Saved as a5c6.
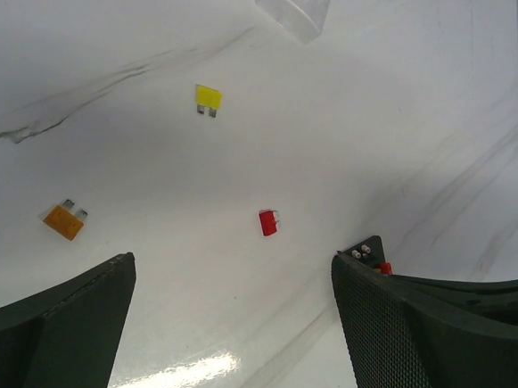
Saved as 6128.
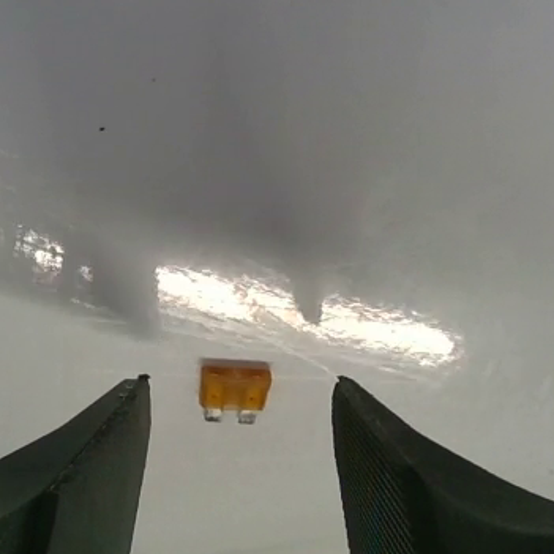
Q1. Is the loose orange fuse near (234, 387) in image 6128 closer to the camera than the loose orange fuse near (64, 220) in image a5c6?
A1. yep

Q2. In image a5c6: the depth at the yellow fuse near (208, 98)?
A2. 25.4 cm

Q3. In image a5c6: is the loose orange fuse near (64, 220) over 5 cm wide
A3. nope

